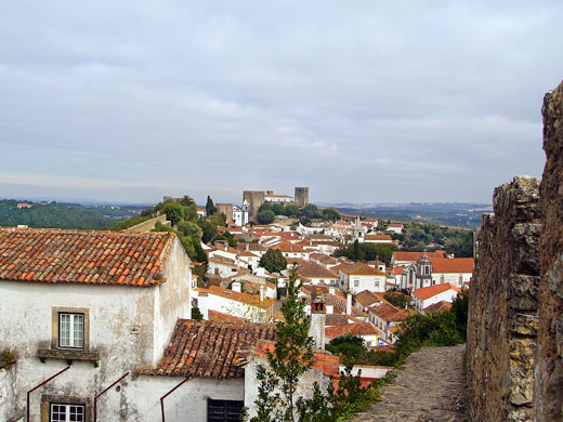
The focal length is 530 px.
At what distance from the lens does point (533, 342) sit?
15.7ft

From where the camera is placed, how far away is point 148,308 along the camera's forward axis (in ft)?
36.5

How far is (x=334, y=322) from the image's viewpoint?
37794 millimetres

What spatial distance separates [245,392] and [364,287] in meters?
62.5

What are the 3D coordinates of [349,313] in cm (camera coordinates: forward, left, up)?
(4573, -587, -888)

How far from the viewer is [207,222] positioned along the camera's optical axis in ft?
249

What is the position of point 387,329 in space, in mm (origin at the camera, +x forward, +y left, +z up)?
(41449, -8301, -9331)

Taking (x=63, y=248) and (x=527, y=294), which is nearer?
(x=527, y=294)

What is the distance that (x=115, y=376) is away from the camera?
1117cm

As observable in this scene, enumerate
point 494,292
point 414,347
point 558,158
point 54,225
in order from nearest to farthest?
point 558,158 < point 494,292 < point 414,347 < point 54,225

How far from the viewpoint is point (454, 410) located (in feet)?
29.3

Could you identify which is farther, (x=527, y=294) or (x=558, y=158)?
(x=527, y=294)

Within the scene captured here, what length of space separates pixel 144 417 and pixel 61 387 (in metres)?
1.92

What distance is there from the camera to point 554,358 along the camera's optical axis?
353cm

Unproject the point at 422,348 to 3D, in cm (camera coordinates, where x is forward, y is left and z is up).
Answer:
(1578, -423, -414)

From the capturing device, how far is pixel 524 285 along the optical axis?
487cm

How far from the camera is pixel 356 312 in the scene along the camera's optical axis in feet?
160

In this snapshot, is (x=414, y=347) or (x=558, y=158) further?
(x=414, y=347)

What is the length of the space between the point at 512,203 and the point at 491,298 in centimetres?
164

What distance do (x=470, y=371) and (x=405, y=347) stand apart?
20.1ft

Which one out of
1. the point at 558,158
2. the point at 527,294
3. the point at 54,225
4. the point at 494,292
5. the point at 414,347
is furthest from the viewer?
the point at 54,225

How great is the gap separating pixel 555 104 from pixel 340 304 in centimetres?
4254

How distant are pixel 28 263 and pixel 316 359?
6.70 metres
